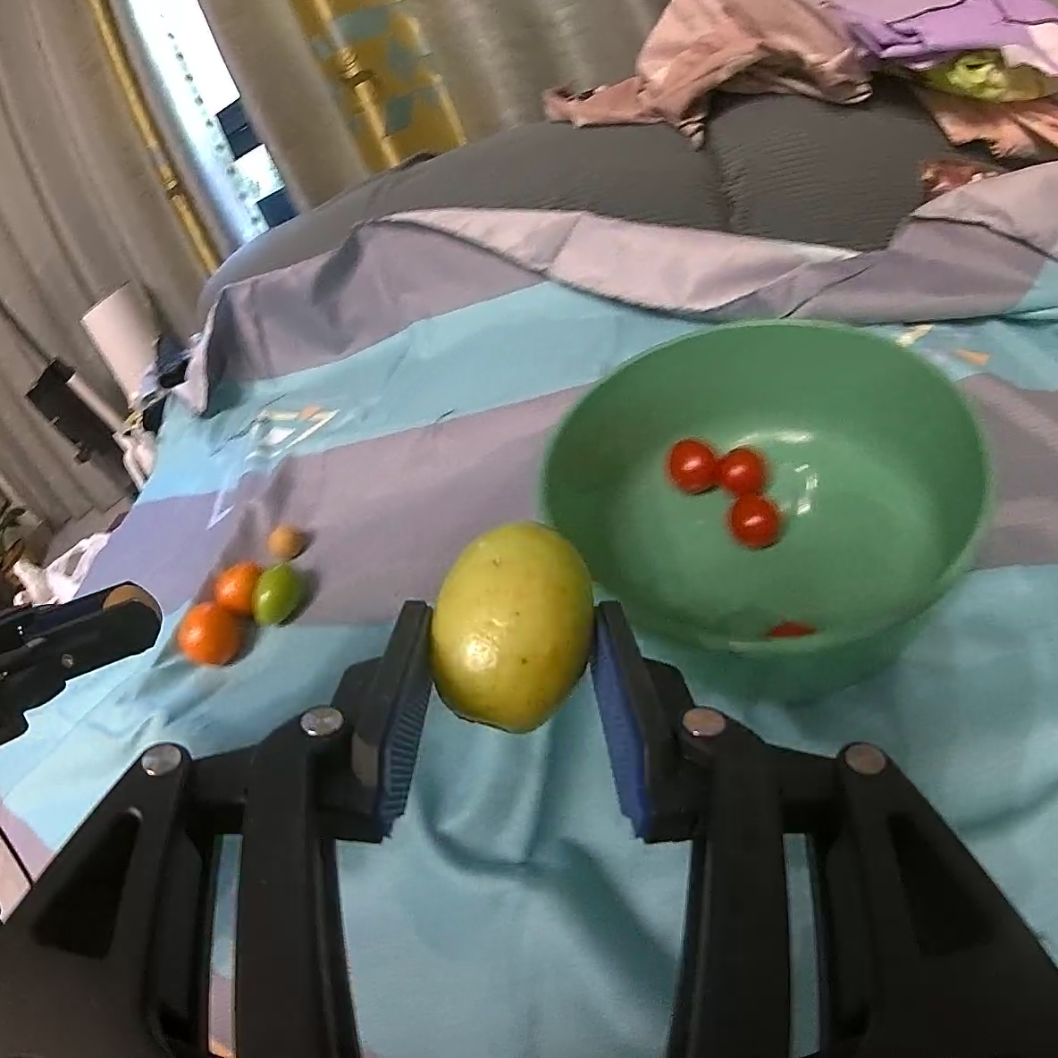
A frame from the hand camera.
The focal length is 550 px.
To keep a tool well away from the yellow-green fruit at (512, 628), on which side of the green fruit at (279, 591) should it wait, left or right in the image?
Left.
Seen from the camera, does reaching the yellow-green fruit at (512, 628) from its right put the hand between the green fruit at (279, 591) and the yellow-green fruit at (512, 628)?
No.
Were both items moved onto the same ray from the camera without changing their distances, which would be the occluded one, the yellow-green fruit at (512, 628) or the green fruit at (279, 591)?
The green fruit.
